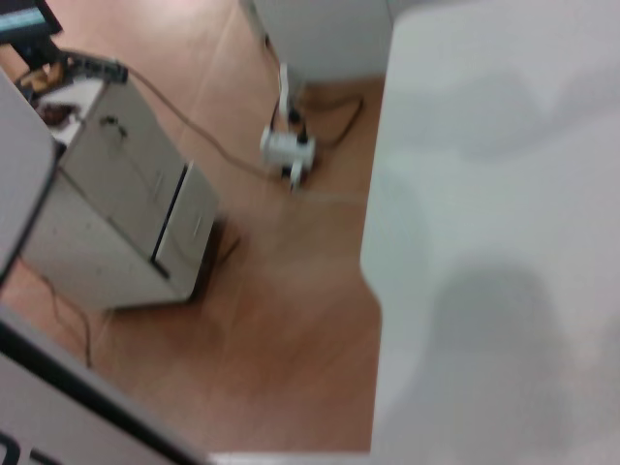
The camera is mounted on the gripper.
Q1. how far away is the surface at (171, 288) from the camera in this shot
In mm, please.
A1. About 1648 mm.

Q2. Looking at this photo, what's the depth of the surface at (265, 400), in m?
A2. About 1.458 m.

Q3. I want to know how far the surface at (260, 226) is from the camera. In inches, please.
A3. About 71.9 in.

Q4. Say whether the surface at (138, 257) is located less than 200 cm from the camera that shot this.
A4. Yes.

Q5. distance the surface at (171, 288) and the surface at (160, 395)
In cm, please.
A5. About 28.9 cm.

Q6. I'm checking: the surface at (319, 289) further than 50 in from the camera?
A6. Yes.

